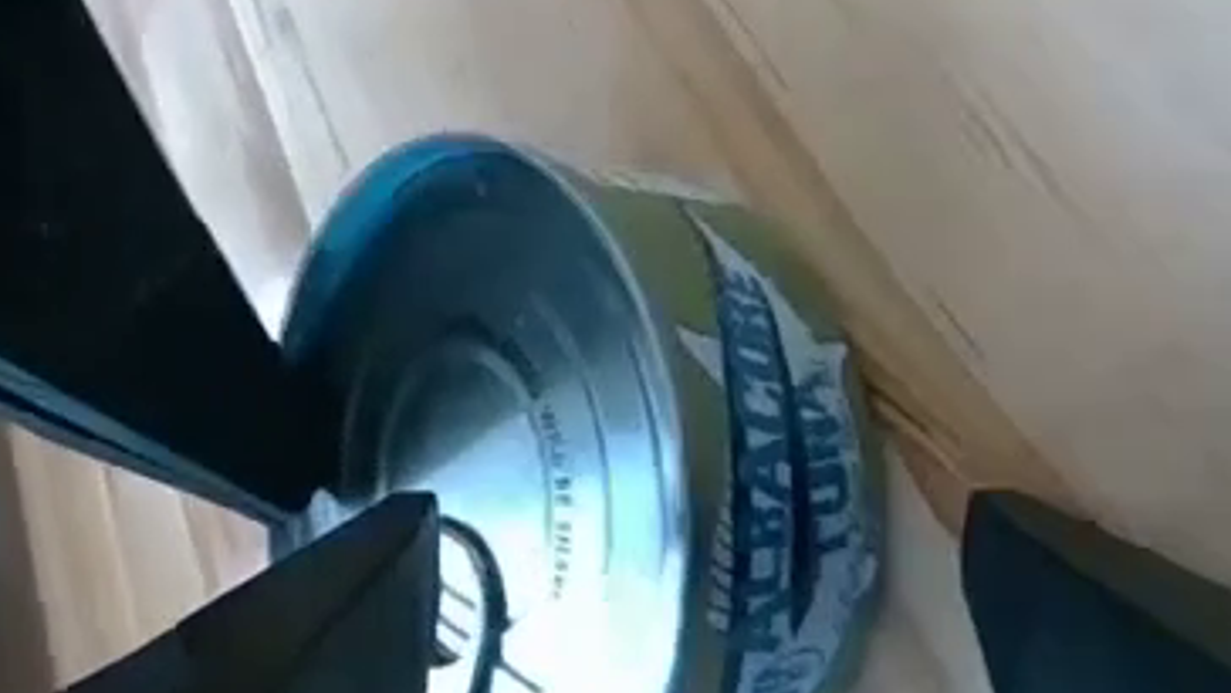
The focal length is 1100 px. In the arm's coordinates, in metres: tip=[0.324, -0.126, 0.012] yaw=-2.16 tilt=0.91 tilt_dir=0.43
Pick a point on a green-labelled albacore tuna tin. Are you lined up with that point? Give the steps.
Green-labelled albacore tuna tin: at (566, 329)
Spot straight below the gripper: (717, 544)
Offset right in the picture: about -0.015 m
Offset up in the picture: about 0.022 m
Picture right, in the arm's axes = (cos(yaw), sin(yaw)) = (cos(-2.16), sin(-2.16)) = (-0.556, -0.831)
Picture up, in the arm's axes = (-sin(yaw), cos(yaw)) = (0.831, -0.556)
Move = offset right * picture right + offset up * picture up = -0.015 * (-0.556, -0.831) + 0.022 * (0.831, -0.556) = (0.027, 0.000) m
Goal = tip + move = (0.324, -0.126) + (0.027, 0.000) = (0.351, -0.126) m
Length of the move = sqrt(0.027^2 + 0.000^2) = 0.027 m
Lined up (within 0.02 m)? 0.027 >= 0.02, so no
